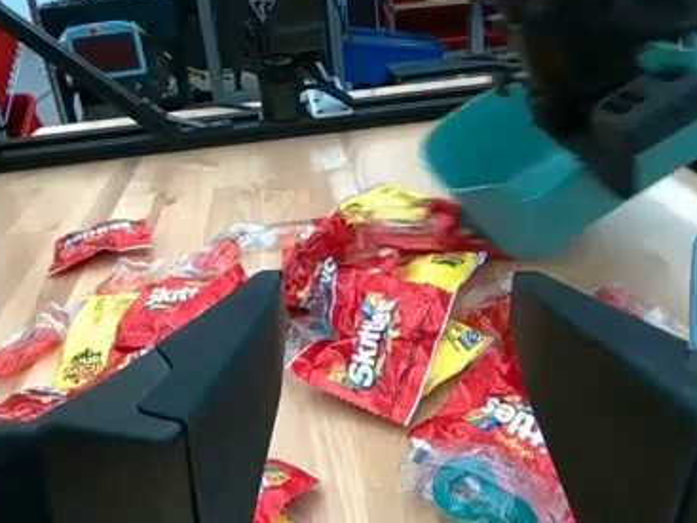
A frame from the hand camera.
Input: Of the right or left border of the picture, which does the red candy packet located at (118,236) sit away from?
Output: Right
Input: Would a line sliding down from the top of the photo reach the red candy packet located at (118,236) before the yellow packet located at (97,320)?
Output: Yes
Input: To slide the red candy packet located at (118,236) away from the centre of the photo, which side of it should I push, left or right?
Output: Right
